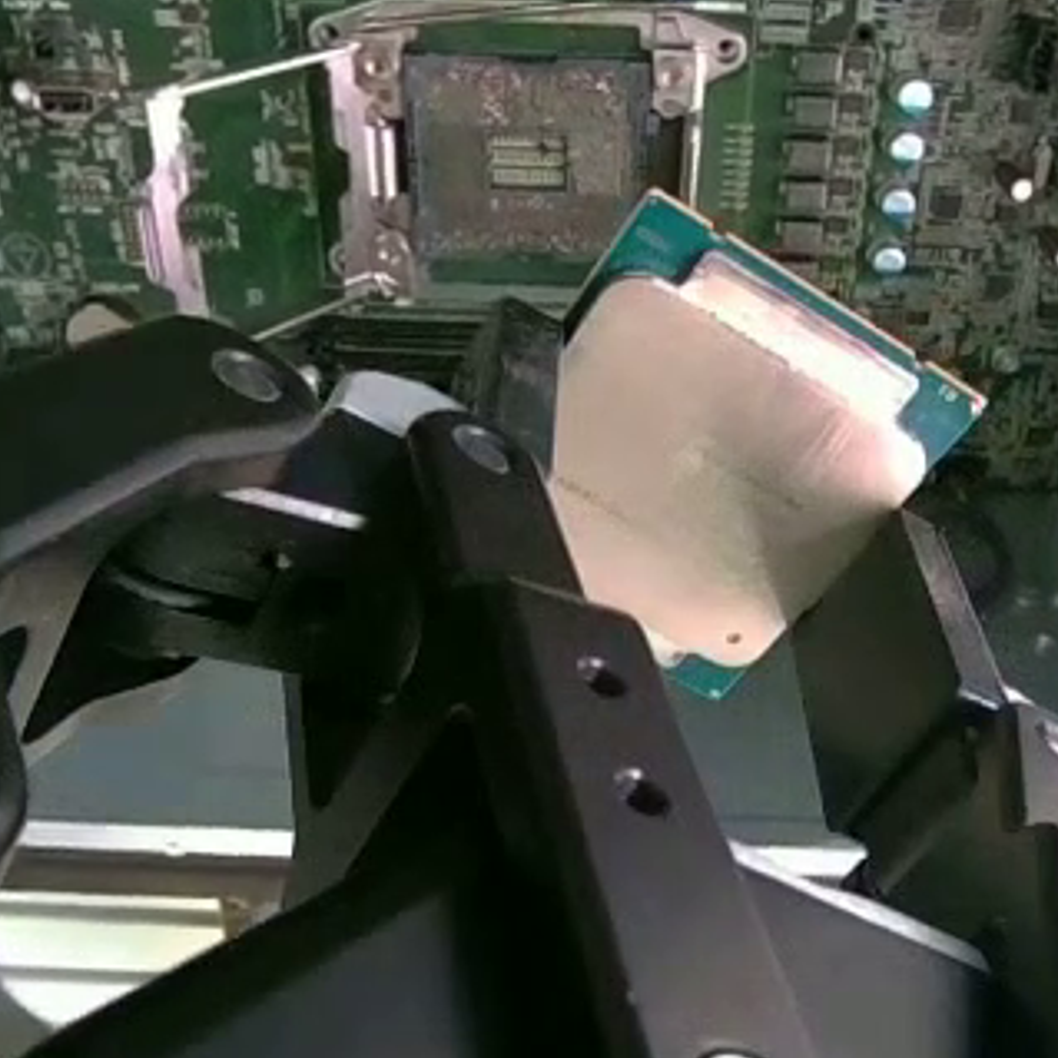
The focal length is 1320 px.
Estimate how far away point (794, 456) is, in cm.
14.5
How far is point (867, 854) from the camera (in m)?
0.126
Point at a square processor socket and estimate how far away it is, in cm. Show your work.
Position in the image: (525, 150)
Edge pixels: (411, 160), (649, 164)
Apparent size = √((649 − 411)² + (164 − 160)²) = 238 px
Actual size ≈ 5.9 cm
Depth = focal length × actual size / apparent size = 1320 × 5.9 / 238 = 32.7 cm
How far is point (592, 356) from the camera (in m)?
0.139
